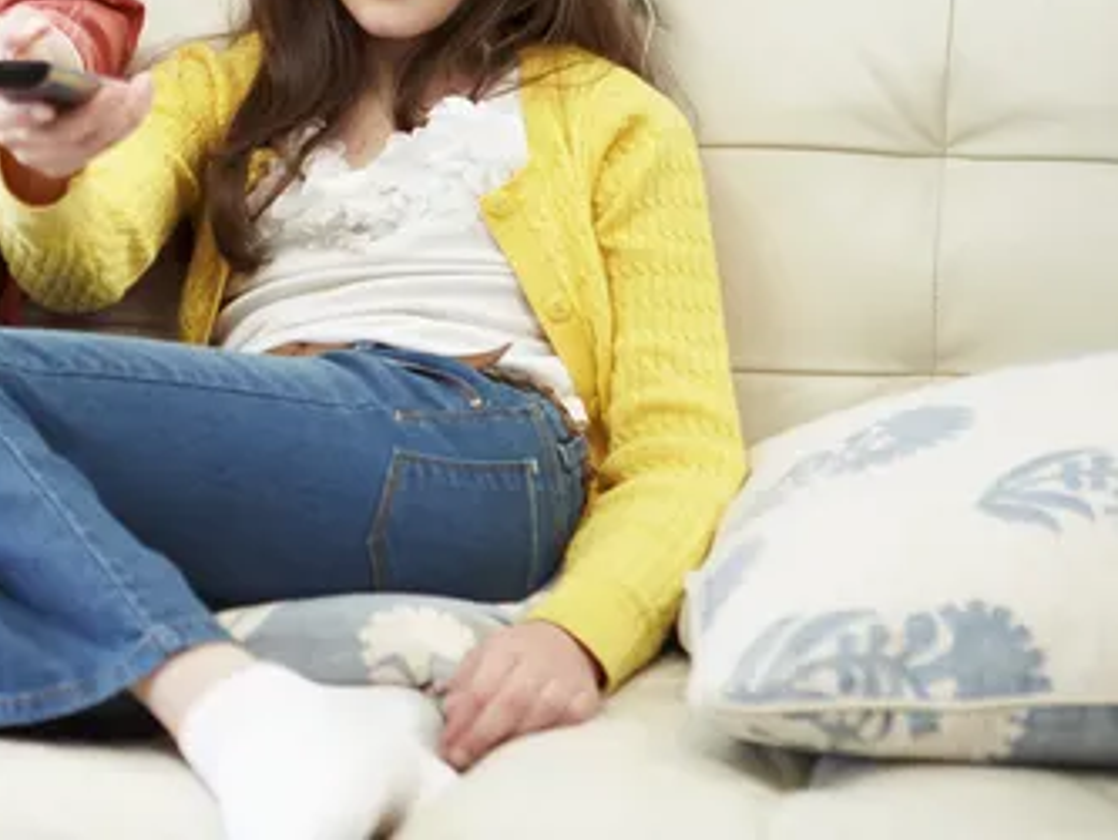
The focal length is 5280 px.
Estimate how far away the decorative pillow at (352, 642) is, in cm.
280.5
